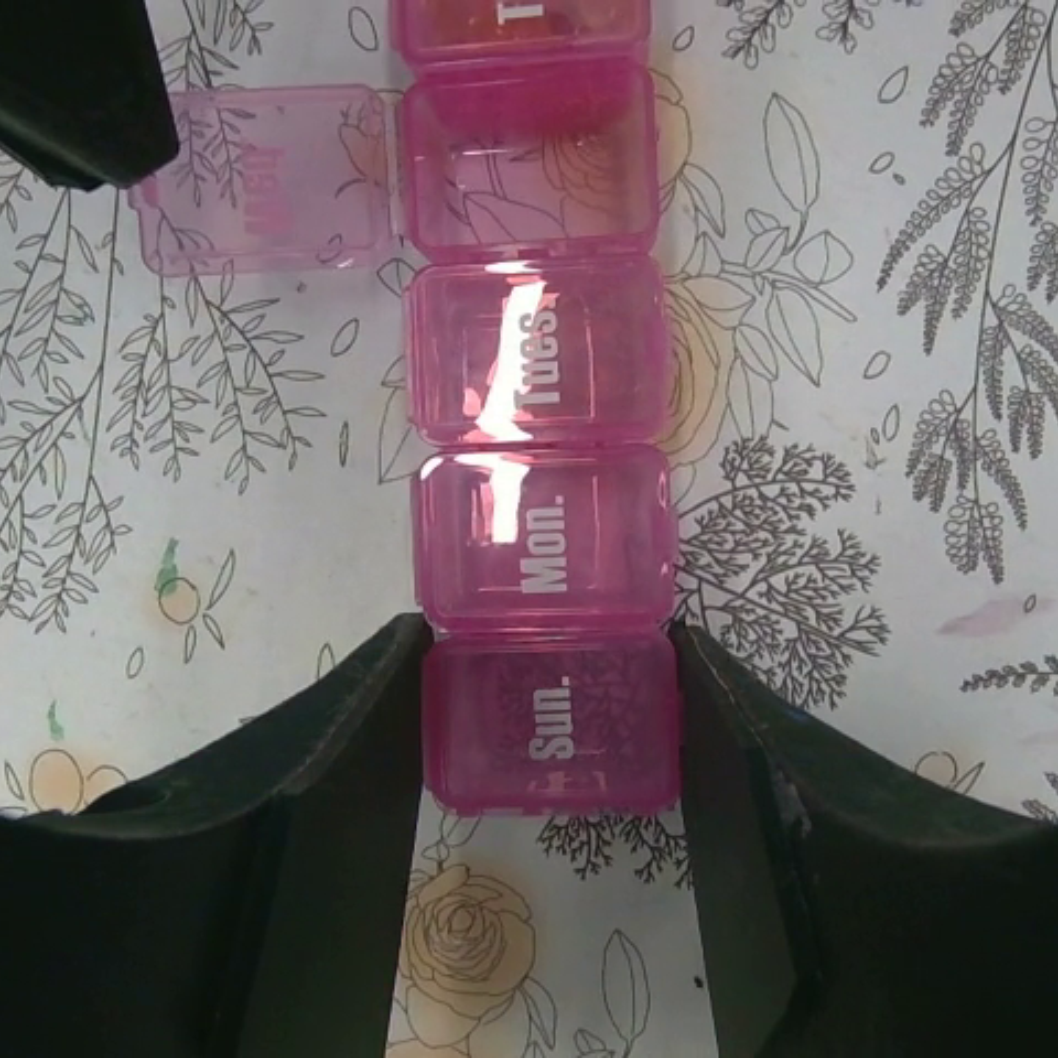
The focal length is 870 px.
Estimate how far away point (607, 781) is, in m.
0.129
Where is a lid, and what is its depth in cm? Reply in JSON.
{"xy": [276, 186], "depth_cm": 15.4}
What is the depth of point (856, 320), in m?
0.148
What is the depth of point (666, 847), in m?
0.154
